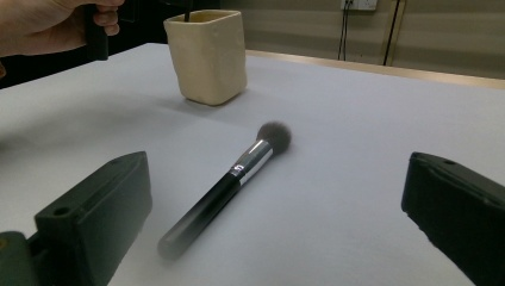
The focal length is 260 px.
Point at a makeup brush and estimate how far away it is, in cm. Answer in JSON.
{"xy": [270, 144], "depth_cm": 25.2}
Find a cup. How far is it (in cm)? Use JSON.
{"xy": [205, 38], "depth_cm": 30.0}
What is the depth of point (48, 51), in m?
0.299
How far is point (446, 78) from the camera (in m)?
0.429
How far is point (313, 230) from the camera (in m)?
0.186
